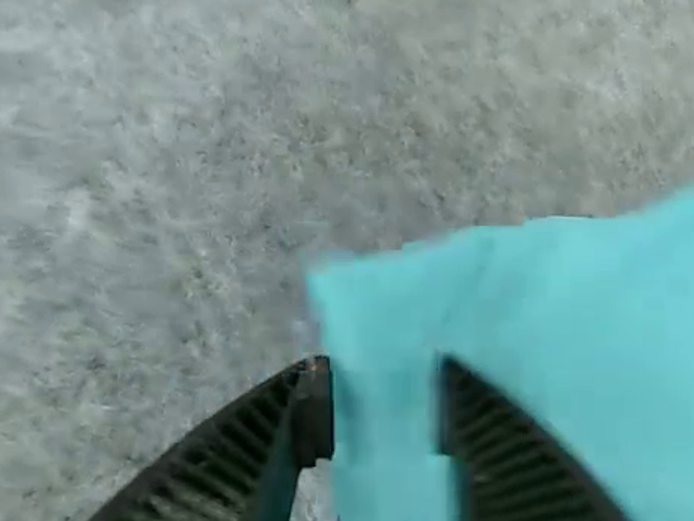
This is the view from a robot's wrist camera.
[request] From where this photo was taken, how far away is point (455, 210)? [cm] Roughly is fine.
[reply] 23 centimeters.
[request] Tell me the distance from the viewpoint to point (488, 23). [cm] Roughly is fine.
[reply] 25 centimeters.
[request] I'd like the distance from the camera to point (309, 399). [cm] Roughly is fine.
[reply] 12 centimeters.
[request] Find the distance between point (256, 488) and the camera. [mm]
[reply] 95 millimeters.
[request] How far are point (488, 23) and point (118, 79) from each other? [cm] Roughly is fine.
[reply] 13 centimeters.
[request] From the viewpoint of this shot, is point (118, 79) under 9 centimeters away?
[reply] No.
